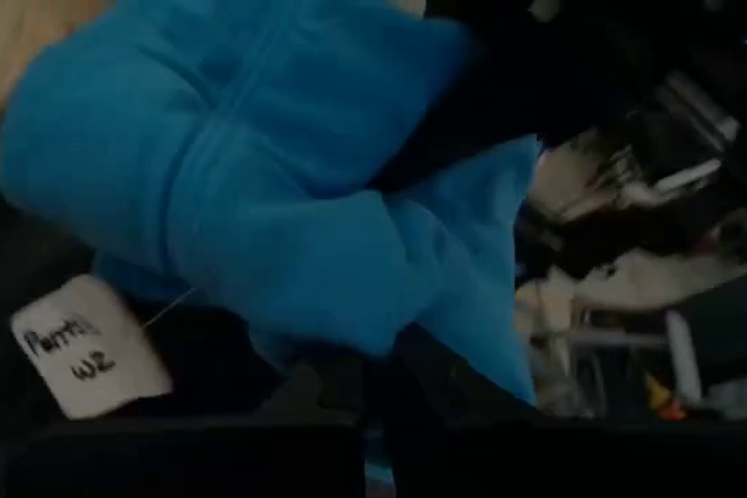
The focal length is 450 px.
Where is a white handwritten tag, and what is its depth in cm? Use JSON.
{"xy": [78, 332], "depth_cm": 14.4}
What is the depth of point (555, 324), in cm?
215.6
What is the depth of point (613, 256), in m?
0.562
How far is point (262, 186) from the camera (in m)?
0.110
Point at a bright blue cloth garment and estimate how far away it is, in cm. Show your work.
Location: (206, 123)
Edge pixels: (17, 88), (514, 216)
Apparent size = √((514 − 17)² + (216 − 88)²) = 513 px
Real size ≈ 13.6 cm
Depth = focal length × real size ÷ apparent size = 450 × 13.6 ÷ 513 = 11.9 cm
